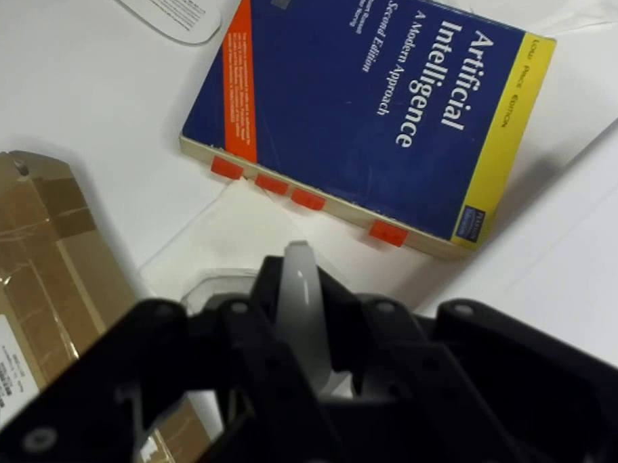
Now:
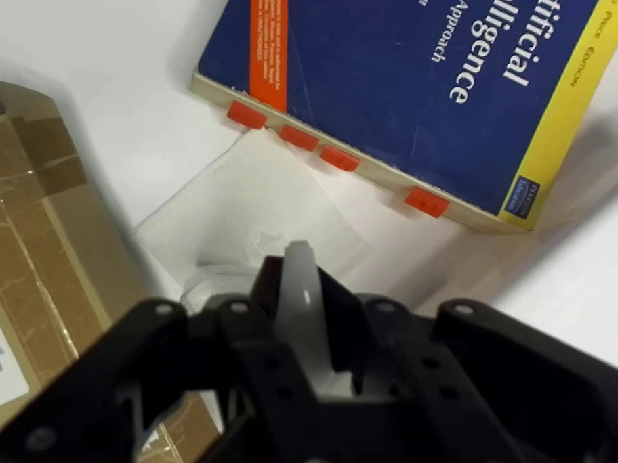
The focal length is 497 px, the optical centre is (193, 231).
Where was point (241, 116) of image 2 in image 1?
[222, 169]
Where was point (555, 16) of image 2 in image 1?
[480, 72]
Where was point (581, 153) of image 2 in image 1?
[530, 185]
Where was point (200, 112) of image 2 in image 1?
[190, 170]
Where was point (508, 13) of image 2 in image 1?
[439, 72]
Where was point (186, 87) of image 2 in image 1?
[178, 150]
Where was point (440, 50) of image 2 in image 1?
[384, 105]
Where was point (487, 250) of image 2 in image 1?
[452, 274]
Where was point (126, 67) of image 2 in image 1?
[128, 137]
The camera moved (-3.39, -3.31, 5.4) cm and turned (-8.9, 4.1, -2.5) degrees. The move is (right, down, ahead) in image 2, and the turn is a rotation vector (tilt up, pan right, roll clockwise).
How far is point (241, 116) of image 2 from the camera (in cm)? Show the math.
Match in image 1: (222, 169)
Lens distortion: small
Corrected for the turn = (222, 169) rotated by (8.9, -4.1, 2.5) degrees = (191, 89)
Shift in x = 191 - 241 = -50 px
Pixels from centre = 191 - 193 = -2 px
Depth = (focal length * move right - pixels from centre * move ahead) / shift = (497 * (-3.39) - (-2) * 5.4) / (-50) = (-1684.83 - (-10.8)) / (-50) = -1674.03 / (-50) = 33.5 cm
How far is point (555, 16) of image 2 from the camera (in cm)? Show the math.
Match in image 1: (480, 72)
Lens distortion: small
Corrected for the turn = (480, 72) rotated by (8.9, -4.1, 2.5) degrees = (459, 3)
Shift in x = 459 - 555 = -96 px
Pixels from centre = 459 - 193 = 266 px
Depth = (focal length * move right - pixels from centre * move ahead) / shift = (497 * (-3.39) - 266 * 5.4) / (-96) = (-1684.83 - 1436.4) / (-96) = -3121.23 / (-96) = 32.5 cm
